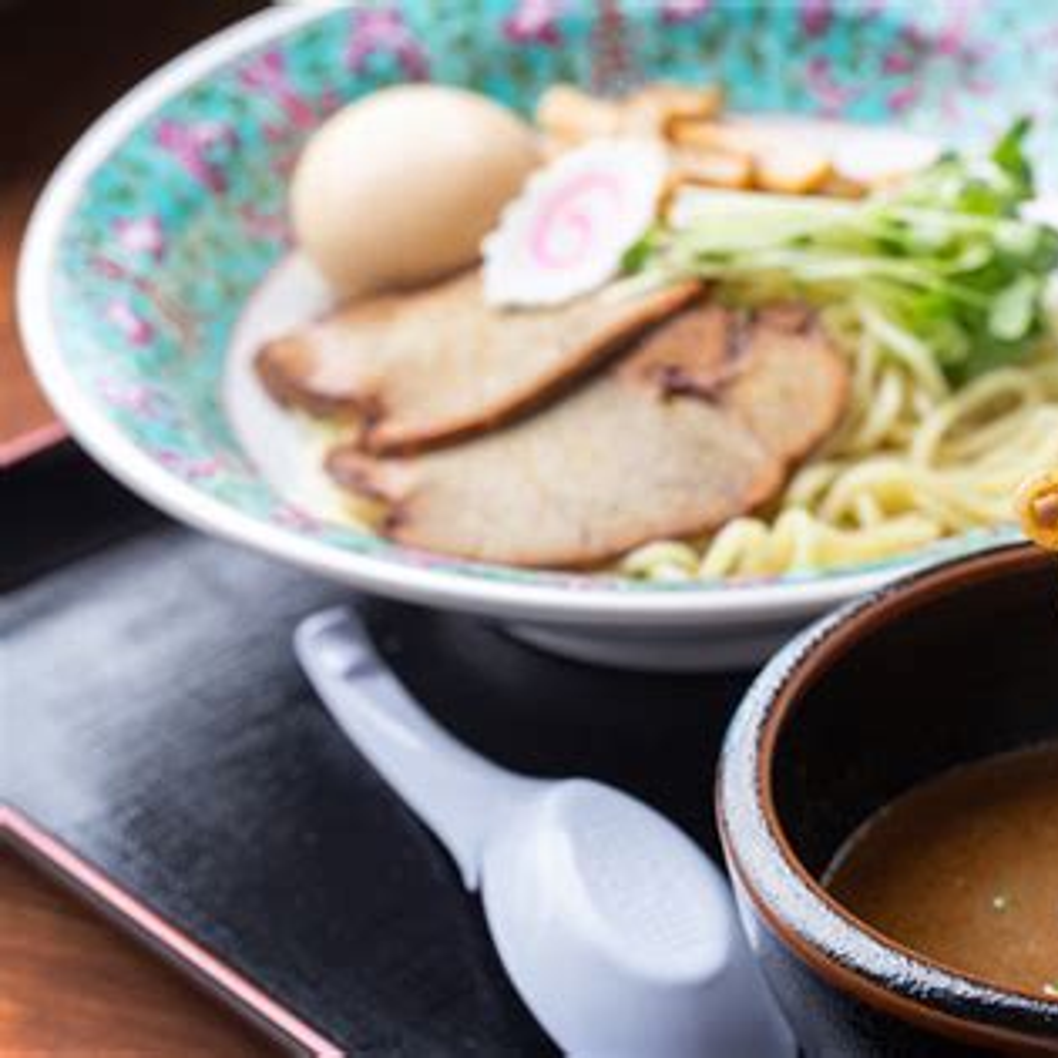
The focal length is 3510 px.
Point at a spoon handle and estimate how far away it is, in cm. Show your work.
Position in the image: (408, 740)
Opposite edges: (303, 619), (488, 834)
Size in pixels = √((488 − 303)² + (834 − 619)²) = 284 px
True size ≈ 4.9 cm
Depth = focal length × true size / size in pixels = 3510 × 4.9 / 284 = 60.6 cm
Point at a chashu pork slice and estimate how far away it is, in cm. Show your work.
Position in the image: (626, 448)
Opposite edges: (384, 529), (841, 374)
Size in pixels = √((841 − 384)² + (529 − 374)²) = 483 px
True size ≈ 9.5 cm
Depth = focal length × true size / size in pixels = 3510 × 9.5 / 483 = 69.0 cm
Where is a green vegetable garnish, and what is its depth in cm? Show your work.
Position in the image: (888, 256)
Opposite edges: (633, 246), (1052, 270)
Size in pixels = √((1052 − 633)² + (270 − 246)²) = 420 px
True size ≈ 8.8 cm
Depth = focal length × true size / size in pixels = 3510 × 8.8 / 420 = 73.5 cm
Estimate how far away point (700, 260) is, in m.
0.738
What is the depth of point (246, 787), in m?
0.612
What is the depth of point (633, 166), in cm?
75.8
